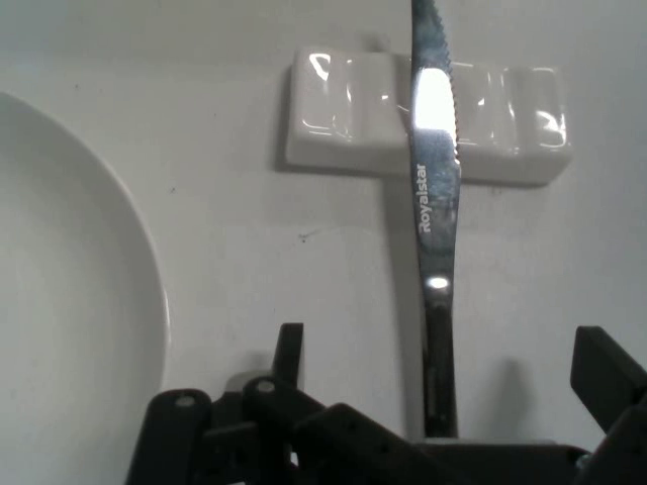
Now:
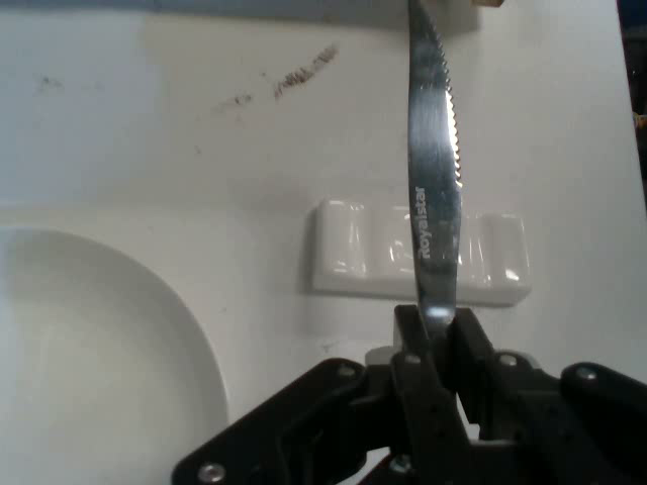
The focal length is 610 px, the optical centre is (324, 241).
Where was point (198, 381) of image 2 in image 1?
[129, 271]
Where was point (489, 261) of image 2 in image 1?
[518, 125]
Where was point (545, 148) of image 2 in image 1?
out of view
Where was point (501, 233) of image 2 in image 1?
[534, 90]
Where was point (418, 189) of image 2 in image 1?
moved
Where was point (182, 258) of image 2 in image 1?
[116, 124]
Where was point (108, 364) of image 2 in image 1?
[16, 252]
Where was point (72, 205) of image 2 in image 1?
out of view
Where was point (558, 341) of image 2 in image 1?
[603, 232]
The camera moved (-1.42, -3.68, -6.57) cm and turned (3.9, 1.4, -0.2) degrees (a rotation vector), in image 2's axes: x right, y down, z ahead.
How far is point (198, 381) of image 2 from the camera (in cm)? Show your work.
Same point in image 1: (129, 271)
Lens distortion: small
Corrected for the turn = (129, 271) rotated by (-3.9, -1.4, 0.2) degrees = (111, 313)
Shift in x = 111 - 198 = -87 px
Pixels from centre = 111 - 324 = -213 px
Depth = (focal length * move right - pixels from centre * move ahead) / shift = (610 * (-1.42) - (-213) * (-6.57)) / (-87) = (-866.2 - 1399.41) / (-87) = -2265.61 / (-87) = 26.0 cm
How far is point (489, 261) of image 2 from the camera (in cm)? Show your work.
Same point in image 1: (518, 125)
Lens distortion: small
Corrected for the turn = (518, 125) rotated by (-3.9, -1.4, 0.2) degrees = (500, 169)
Shift in y = 169 - 261 = -92 px
Pixels from centre = 169 - 241 = -72 px
Depth = (focal length * move down - pixels from centre * move ahead) / shift = (610 * (-3.68) - (-72) * (-6.57)) / (-92) = (-2244.8 - 473.04) / (-92) = -2717.84 / (-92) = 29.5 cm
